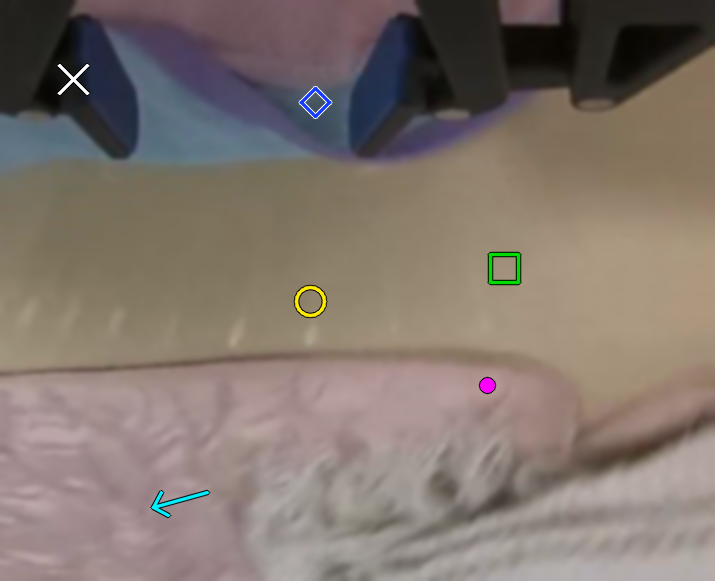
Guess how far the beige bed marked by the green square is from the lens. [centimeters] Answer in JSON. {"estimate_cm": 22.8}
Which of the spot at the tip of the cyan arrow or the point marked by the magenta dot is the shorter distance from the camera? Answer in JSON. {"estimate": "point marked by the magenta dot"}
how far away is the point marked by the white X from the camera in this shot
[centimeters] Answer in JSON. {"estimate_cm": 9.2}
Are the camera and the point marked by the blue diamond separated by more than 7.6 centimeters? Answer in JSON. {"estimate": true}
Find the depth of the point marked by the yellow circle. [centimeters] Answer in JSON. {"estimate_cm": 24.3}
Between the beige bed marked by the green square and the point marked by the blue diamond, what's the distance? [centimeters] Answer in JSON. {"estimate_cm": 9.0}
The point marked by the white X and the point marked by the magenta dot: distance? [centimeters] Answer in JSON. {"estimate_cm": 20.9}
